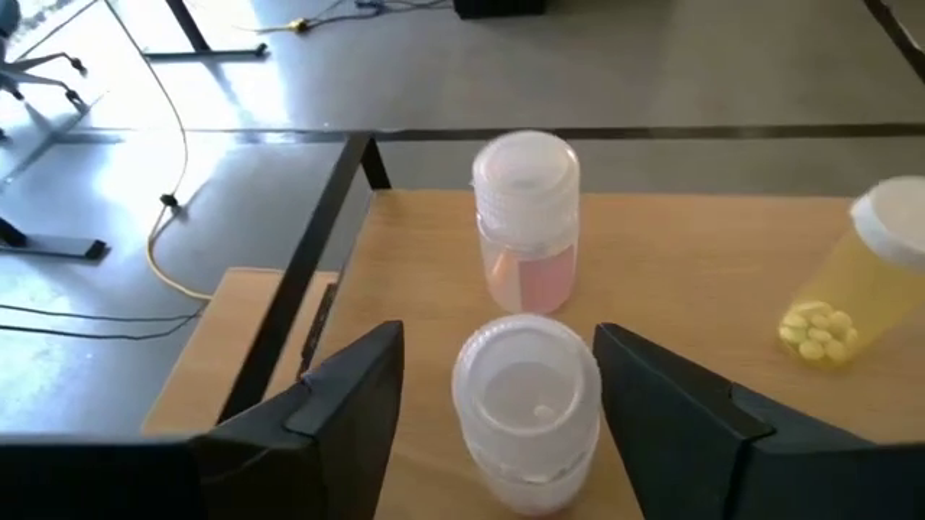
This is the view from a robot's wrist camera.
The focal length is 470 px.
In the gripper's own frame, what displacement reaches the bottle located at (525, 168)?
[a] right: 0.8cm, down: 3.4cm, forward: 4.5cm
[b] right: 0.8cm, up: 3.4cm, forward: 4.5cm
[b]
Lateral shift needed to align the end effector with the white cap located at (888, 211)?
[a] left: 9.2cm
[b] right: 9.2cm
[b]
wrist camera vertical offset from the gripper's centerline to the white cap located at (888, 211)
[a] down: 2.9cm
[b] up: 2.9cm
[b]
